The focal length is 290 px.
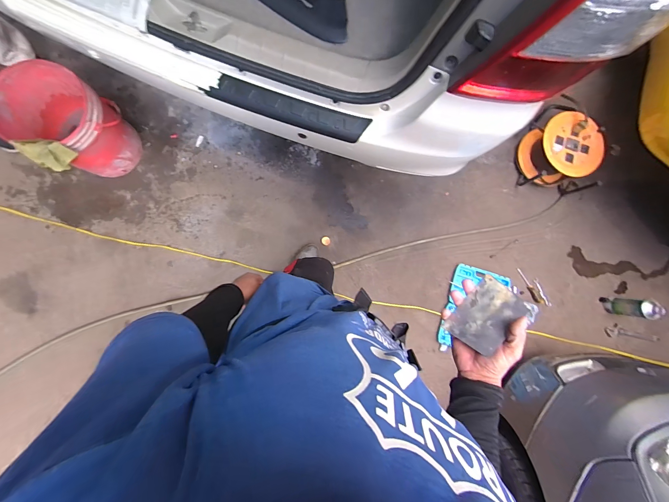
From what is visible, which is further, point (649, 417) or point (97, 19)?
point (649, 417)

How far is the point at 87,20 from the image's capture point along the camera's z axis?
2.379 feet

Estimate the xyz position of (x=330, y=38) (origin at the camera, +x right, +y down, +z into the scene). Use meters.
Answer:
(-0.010, -0.523, 0.720)

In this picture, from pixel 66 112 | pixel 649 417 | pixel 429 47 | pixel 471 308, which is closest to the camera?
pixel 471 308

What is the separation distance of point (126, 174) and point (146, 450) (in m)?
1.569

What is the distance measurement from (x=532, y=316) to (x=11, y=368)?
247.2 centimetres

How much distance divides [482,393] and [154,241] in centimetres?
141.4

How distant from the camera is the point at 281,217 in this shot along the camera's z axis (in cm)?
140.4

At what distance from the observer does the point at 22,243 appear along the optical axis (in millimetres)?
1315

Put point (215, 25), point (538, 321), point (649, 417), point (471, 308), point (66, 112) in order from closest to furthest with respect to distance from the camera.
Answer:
point (471, 308) < point (215, 25) < point (649, 417) < point (66, 112) < point (538, 321)

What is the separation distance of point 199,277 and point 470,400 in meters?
1.203

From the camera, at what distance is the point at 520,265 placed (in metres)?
1.527

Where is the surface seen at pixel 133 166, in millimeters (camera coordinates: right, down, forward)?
(-928, -389, 1346)

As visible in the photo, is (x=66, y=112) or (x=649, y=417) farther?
(x=66, y=112)

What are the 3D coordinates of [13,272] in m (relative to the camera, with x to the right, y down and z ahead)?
(-1.443, 0.095, 1.313)

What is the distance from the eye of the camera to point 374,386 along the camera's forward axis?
0.692ft

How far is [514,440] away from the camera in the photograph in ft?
3.442

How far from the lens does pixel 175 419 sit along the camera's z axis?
146 mm

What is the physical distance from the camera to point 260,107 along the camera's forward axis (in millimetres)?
768

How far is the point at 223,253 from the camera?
1370 millimetres

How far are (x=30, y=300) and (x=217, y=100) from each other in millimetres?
1360

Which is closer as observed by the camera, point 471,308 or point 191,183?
point 471,308

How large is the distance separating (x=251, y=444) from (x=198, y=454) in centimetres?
2.5
